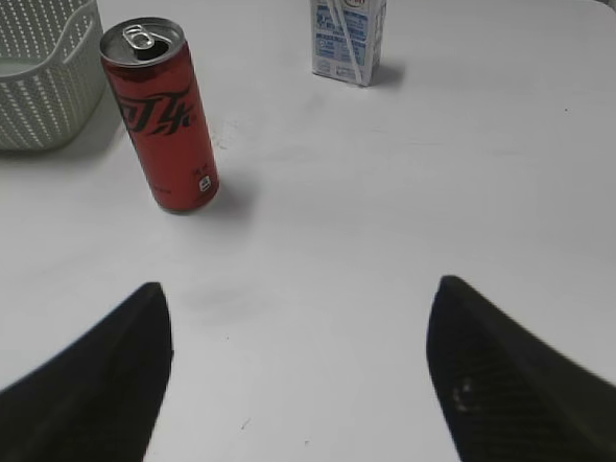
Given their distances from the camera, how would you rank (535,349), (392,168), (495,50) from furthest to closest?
(495,50) > (392,168) > (535,349)

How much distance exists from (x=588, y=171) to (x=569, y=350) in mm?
175

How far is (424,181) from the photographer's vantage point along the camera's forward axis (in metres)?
0.444

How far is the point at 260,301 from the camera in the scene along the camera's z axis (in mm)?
379

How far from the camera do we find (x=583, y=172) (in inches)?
17.58

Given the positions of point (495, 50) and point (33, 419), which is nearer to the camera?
point (33, 419)

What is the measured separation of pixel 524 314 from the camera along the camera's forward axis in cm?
36.9

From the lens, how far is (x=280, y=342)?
0.360m

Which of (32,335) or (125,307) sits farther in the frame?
(32,335)

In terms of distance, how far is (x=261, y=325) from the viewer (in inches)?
14.48

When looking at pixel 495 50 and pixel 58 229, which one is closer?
pixel 58 229

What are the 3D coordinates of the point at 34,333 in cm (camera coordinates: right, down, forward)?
(-19.3, 7.3, 36.8)

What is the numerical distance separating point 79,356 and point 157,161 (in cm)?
30.6

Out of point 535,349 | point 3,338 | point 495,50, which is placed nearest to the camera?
point 535,349

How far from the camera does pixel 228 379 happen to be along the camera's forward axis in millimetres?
346

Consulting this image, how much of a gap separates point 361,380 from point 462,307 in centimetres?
25.4

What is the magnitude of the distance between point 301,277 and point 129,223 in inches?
5.97

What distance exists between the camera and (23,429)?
66 millimetres

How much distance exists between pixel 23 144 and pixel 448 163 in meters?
0.380

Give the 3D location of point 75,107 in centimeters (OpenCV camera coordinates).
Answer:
(-20.5, -11.0, 45.3)

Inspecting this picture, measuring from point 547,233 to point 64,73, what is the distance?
1.343ft

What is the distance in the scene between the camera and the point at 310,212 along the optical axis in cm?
42.7

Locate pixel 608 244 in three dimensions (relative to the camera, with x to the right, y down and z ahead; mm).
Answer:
(234, 10, 403)
